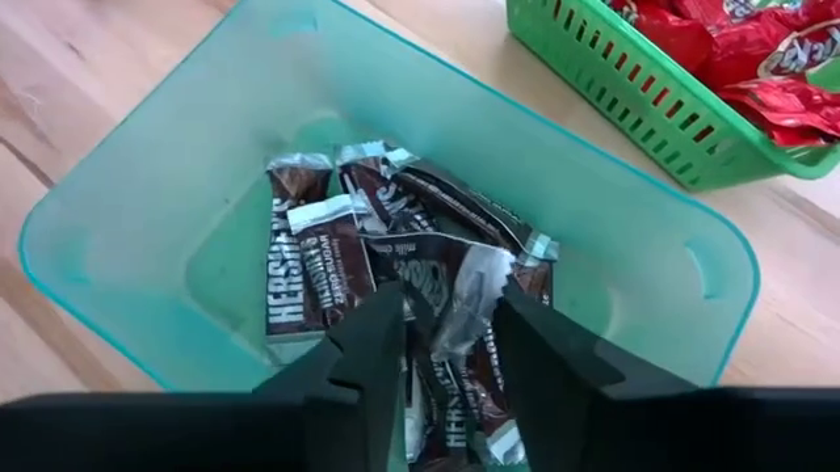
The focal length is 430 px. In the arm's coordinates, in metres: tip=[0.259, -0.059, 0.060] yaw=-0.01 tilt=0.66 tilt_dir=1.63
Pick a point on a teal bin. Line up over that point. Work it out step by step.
Teal bin: at (683, 282)
Spot straight below the gripper: (455, 321)
Offset right in the image ≈ 0.070 m
Offset up in the image ≈ 0.010 m
Image right, in the arm's axes = (cos(yaw), sin(yaw)) = (cos(-0.01), sin(-0.01)) = (1.000, -0.010)
Image up, in the arm's axes = (-sin(yaw), cos(yaw)) = (0.010, 1.000)
Move = offset right × image right + offset up × image up = 0.070 × (1.000, -0.010) + 0.010 × (0.010, 1.000) = (0.070, 0.009) m
Goal = tip + move = (0.259, -0.059) + (0.070, 0.009) = (0.329, -0.050) m
Length of the move = √(0.070² + 0.009²) = 0.071 m
Lined up before moving (within 0.02 m)? 0.071 ≥ 0.02, so no
